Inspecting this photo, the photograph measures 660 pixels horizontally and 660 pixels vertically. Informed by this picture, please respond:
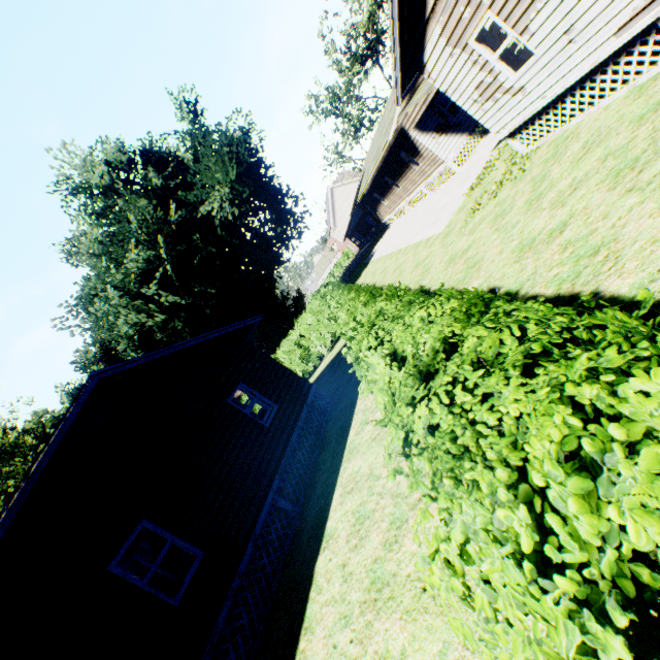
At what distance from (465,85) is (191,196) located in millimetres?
26747

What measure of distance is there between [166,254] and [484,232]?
1004 inches

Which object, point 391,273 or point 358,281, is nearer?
point 391,273

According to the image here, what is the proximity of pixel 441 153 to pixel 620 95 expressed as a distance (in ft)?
40.9

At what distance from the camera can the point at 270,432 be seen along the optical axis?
10859 mm

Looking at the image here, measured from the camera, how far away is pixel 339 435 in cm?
1048

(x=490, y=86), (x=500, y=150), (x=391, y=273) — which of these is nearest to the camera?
(x=490, y=86)

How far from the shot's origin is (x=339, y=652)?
15.9ft

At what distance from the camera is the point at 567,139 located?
8617mm

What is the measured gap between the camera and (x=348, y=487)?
780cm

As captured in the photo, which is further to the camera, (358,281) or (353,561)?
(358,281)

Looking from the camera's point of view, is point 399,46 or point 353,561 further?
point 399,46

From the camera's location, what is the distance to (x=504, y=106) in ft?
31.6

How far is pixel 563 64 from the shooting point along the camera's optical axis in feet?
24.9

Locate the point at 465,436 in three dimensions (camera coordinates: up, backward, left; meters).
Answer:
(-0.60, -1.84, -0.76)

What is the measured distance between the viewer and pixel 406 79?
1113 centimetres

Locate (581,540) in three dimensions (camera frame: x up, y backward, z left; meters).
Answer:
(-0.68, -1.06, -0.81)

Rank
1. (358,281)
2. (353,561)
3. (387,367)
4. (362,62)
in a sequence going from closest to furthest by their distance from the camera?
1. (387,367)
2. (353,561)
3. (358,281)
4. (362,62)

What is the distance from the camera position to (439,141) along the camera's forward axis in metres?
18.9

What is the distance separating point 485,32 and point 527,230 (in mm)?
7484

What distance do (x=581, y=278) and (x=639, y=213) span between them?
3.75 feet

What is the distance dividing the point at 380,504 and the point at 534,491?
550cm

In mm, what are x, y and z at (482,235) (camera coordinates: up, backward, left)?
(2844, -9945, -4584)
